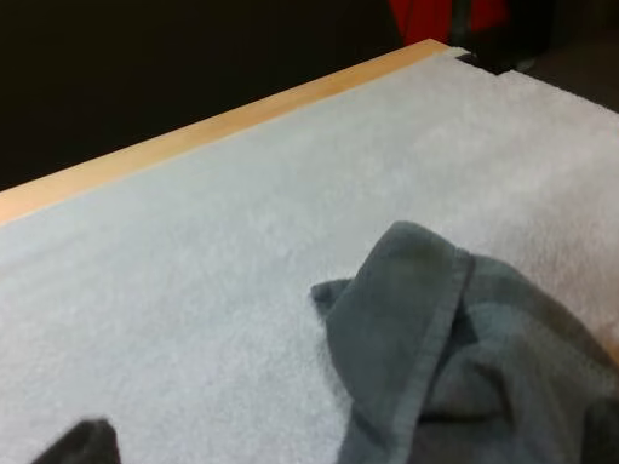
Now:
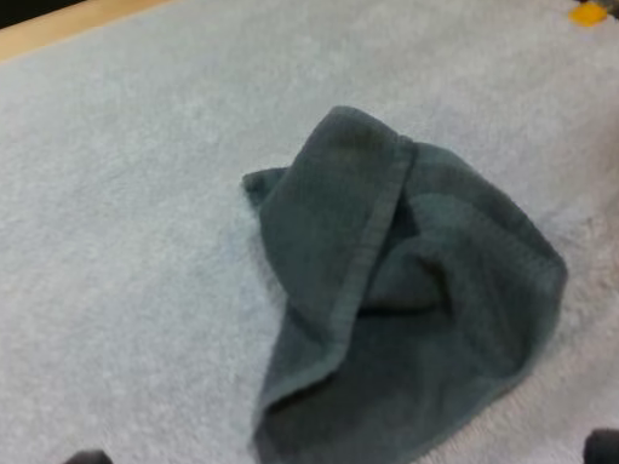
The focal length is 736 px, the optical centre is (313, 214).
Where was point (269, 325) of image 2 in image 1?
[335, 429]
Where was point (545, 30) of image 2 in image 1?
[599, 148]
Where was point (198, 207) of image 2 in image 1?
[269, 316]
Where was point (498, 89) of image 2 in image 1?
[554, 203]
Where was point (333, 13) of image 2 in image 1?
[396, 136]
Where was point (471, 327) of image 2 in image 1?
[532, 435]
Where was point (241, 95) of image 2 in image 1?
[310, 211]
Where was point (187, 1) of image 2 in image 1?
[262, 128]
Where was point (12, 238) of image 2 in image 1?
[102, 344]
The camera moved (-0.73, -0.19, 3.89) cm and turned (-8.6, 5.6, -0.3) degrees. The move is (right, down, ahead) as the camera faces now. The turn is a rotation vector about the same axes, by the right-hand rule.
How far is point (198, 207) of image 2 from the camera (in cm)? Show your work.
Match in image 1: (269, 316)
Lens distortion: small
Corrected for the turn = (269, 316) rotated by (8.6, -5.6, 0.3) degrees = (197, 205)
Disparity in y = 205 − 207 = -2 px, too small to triangulate
Depth ≈ 52.1 cm
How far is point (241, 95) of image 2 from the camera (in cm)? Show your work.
Match in image 1: (310, 211)
Lens distortion: small
Corrected for the turn = (310, 211) rotated by (8.6, -5.6, 0.3) degrees = (238, 99)
Disparity in y = 99 − 95 = 4 px, too small to triangulate
Depth ≈ 60.2 cm
